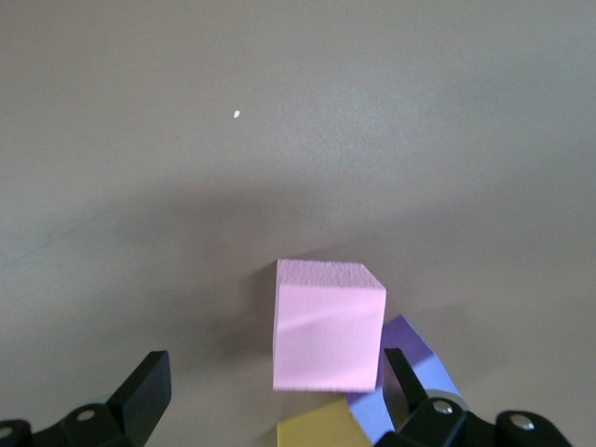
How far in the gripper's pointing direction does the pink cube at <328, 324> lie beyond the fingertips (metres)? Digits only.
0.039

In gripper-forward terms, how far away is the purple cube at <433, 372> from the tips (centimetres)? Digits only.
4.5

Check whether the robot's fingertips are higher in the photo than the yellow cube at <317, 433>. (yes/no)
Yes

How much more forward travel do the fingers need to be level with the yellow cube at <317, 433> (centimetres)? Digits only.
7.3

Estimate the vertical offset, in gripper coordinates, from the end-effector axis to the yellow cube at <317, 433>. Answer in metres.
down by 0.093

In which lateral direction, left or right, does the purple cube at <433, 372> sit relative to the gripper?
right

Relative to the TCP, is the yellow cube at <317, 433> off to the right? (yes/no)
Yes

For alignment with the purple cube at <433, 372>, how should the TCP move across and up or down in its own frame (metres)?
right by 0.090, down by 0.033

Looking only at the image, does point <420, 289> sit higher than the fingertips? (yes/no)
Yes

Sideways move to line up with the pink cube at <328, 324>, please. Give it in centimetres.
right by 2.7

